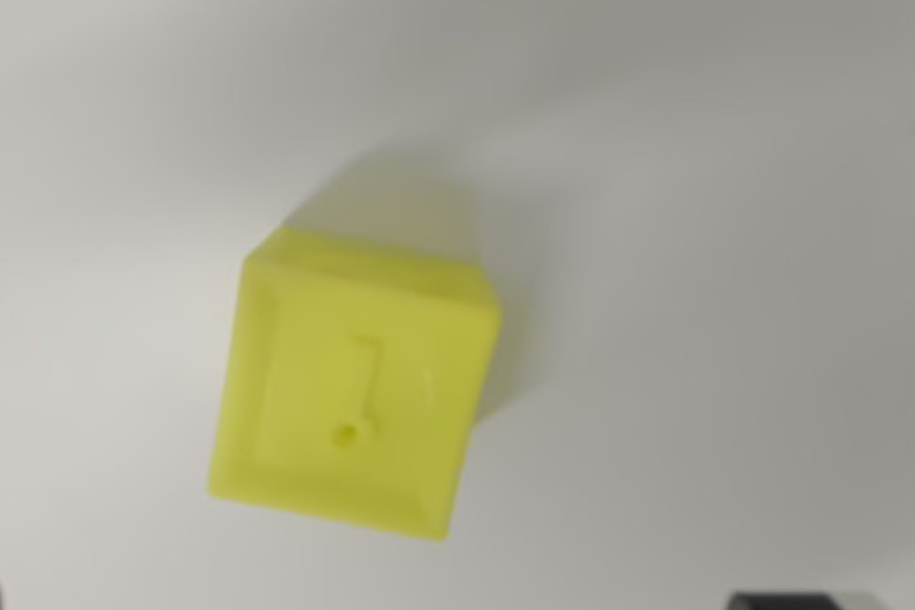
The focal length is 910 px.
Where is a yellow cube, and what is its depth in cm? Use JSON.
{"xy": [362, 343], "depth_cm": 19.0}
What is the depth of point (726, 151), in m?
0.228
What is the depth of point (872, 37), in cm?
22.0
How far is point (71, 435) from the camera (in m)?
0.251
